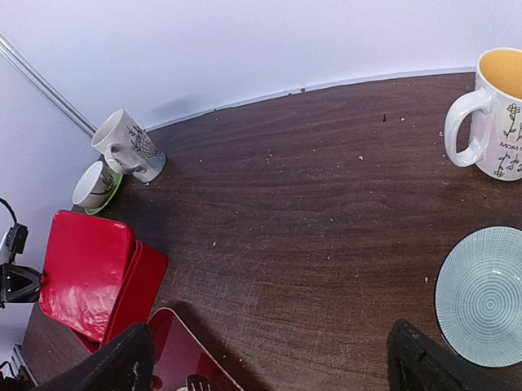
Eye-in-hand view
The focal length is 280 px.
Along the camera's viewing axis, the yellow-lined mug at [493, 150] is 21cm out.
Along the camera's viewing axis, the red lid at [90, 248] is 35cm out.
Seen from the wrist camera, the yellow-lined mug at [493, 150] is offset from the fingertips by 22cm right.
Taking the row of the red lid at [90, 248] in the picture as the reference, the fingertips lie below it.
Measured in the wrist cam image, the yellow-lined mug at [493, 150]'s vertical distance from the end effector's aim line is 4cm up.
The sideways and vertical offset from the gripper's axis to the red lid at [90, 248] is 26cm left and 13cm down.
